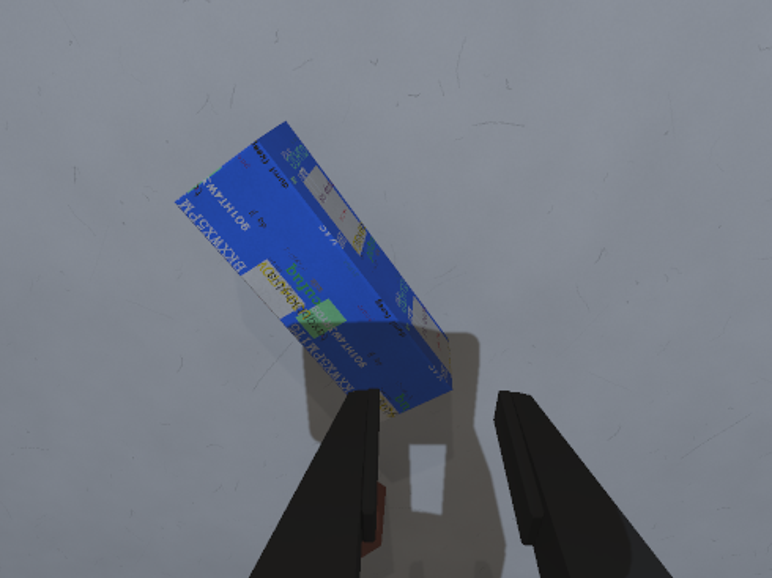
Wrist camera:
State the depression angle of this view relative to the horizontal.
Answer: 59°.
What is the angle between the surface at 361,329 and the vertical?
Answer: 90°.
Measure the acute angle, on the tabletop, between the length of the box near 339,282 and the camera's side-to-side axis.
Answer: 55°.
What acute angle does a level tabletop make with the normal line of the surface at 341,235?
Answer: 1°.
